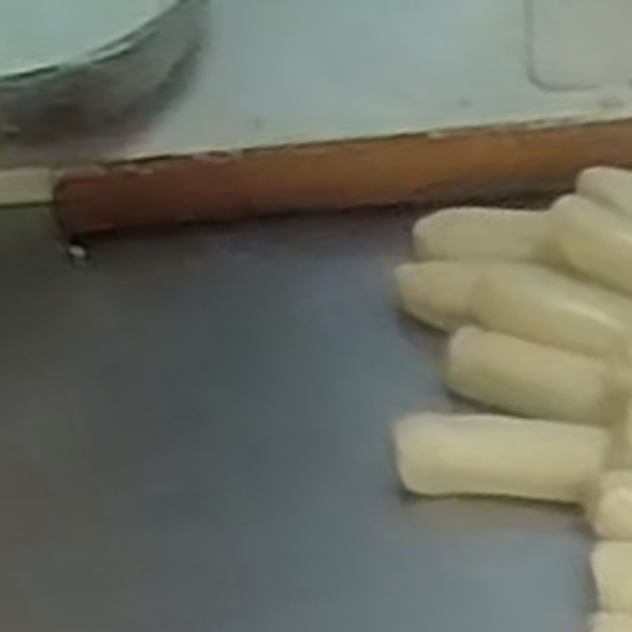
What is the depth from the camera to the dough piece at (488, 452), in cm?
62.6
